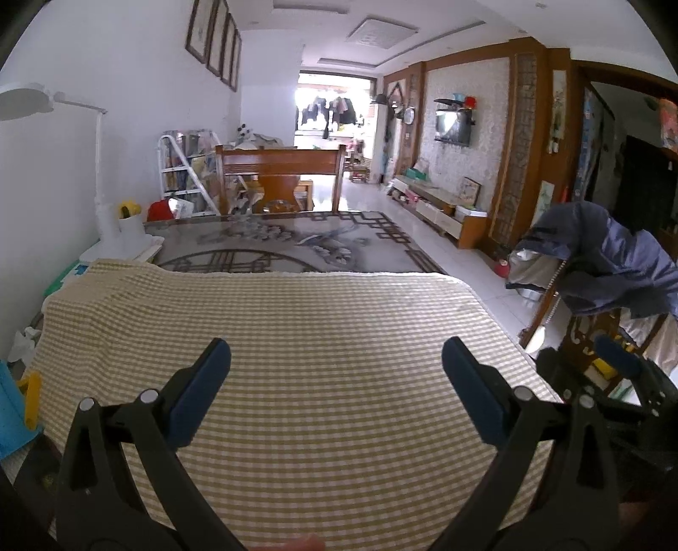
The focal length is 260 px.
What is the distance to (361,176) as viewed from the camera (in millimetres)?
4990

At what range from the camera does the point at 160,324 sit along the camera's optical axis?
1.030 feet

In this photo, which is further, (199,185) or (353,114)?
(353,114)

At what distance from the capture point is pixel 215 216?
28.29 inches

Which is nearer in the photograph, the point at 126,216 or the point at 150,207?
the point at 126,216

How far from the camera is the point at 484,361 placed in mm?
303

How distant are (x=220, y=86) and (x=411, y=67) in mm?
3339

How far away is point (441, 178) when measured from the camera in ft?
10.750

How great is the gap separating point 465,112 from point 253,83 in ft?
9.120

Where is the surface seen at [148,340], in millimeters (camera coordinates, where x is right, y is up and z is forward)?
(-264, -104, 283)

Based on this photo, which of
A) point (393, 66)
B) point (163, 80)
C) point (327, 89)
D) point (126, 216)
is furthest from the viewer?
point (327, 89)

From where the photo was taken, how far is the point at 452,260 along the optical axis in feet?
7.514

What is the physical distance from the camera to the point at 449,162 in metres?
3.078

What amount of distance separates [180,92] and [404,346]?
1570mm

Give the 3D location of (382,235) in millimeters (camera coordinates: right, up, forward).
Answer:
(116, 79, 666)

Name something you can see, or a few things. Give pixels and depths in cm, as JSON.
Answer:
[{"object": "tabletop", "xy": [297, 250], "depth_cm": 55.6}, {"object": "yellow-and-white checked cloth", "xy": [297, 360], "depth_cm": 29.8}, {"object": "wooden chair", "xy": [280, 170], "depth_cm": 76.5}]

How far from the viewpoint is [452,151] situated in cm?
299.2

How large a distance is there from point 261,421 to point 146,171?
1079mm
